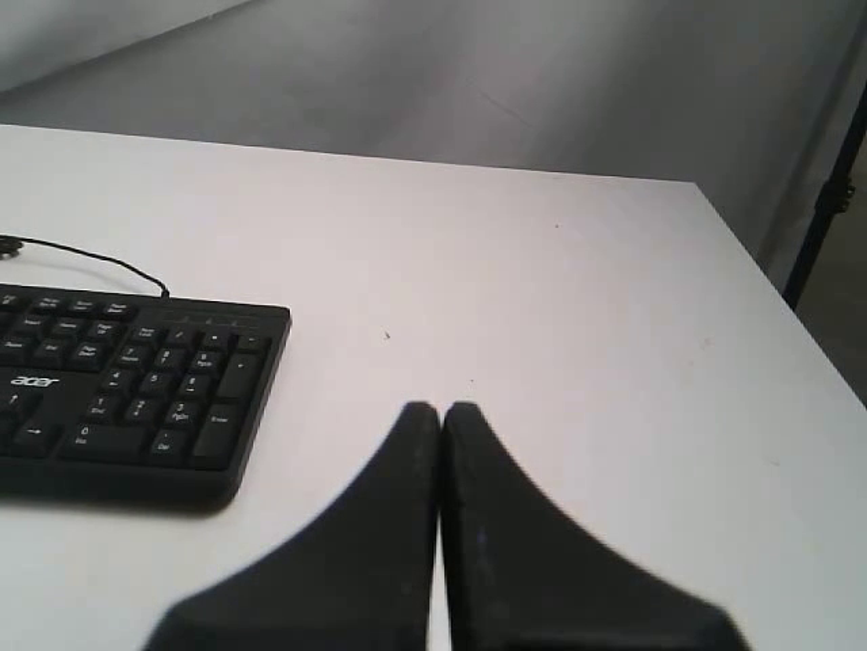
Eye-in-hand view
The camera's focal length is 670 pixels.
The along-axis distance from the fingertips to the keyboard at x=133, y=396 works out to 201 mm.
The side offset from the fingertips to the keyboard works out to 150 mm left.
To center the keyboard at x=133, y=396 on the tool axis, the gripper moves 150 mm left and 91 mm down.
